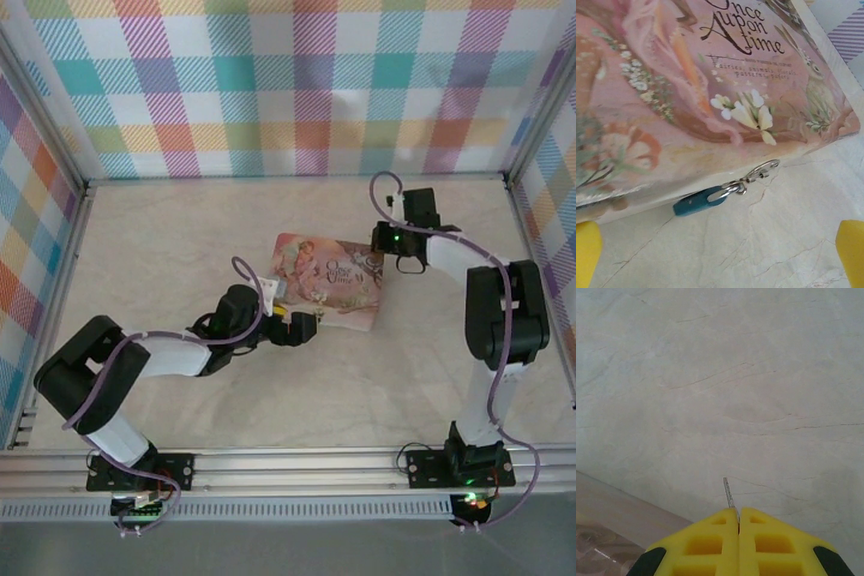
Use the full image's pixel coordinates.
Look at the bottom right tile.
depth reading for the marble tabletop at pixel [785, 378] (centimetres)	17
farthest of the spot at [706, 373] and the spot at [796, 514]	spot at [706, 373]
closer to camera (the spot at [822, 483] vs the thin dark key at pixel [728, 493])	spot at [822, 483]
camera range to the spot at [619, 366] (centimetres)	25
the spot at [863, 432] distance from viewpoint (centimetres)	14
measured distance the thin dark key at pixel [728, 493] to the marble tabletop at pixel [785, 378] (centimetres)	10
excess range of the spot at [643, 417] relative to the spot at [824, 316] (centimetres)	5
